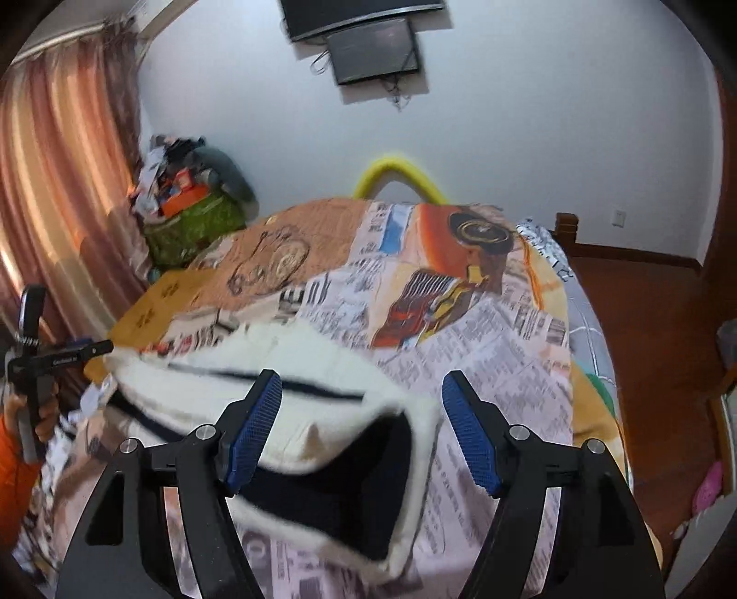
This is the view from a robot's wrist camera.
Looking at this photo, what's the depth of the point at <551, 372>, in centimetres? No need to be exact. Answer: 20cm
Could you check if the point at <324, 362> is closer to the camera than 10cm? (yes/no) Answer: no
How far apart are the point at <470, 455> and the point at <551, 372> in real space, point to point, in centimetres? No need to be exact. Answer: 17cm
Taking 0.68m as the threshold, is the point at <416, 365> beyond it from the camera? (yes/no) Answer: no
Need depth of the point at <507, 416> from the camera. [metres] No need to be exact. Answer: 0.20m
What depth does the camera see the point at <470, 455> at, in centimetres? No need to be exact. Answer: 8cm
